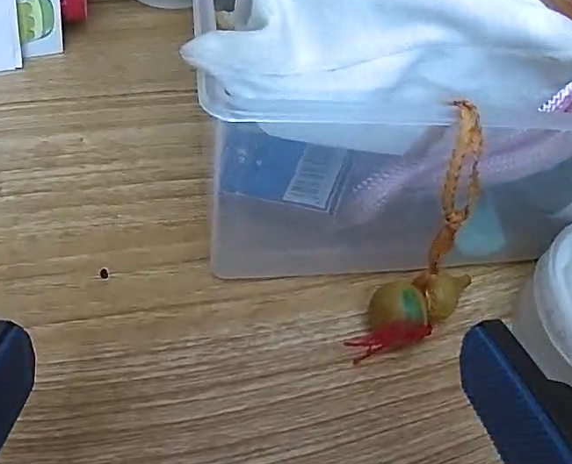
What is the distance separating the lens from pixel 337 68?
0.391ft

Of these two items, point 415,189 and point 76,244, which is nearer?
point 415,189

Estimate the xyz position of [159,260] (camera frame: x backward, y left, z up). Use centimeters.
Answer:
(-17.5, 4.1, -1.0)

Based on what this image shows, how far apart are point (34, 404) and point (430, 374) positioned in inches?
4.70

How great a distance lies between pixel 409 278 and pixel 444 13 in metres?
0.100

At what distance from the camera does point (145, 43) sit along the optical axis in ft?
0.837

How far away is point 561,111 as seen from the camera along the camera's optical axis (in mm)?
148

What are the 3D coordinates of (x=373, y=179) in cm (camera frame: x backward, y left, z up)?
(-14.4, -2.4, 1.4)

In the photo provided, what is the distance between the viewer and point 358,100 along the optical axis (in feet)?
0.405

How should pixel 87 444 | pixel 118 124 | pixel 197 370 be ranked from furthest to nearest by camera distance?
pixel 118 124, pixel 197 370, pixel 87 444

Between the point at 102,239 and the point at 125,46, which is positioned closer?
the point at 102,239

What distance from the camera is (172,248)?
179 mm

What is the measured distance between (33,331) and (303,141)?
98mm

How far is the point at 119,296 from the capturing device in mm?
163

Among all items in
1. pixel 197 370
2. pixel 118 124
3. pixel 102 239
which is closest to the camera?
pixel 197 370

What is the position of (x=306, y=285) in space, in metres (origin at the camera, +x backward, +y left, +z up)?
(-0.180, -0.007, -0.018)

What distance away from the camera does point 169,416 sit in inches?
5.59

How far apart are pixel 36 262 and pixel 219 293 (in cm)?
6.1

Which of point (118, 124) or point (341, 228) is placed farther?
point (118, 124)

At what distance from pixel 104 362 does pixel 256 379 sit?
44mm

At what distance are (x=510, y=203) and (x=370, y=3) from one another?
0.284 feet

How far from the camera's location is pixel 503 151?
0.463 ft

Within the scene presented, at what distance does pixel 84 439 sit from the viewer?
5.20 inches
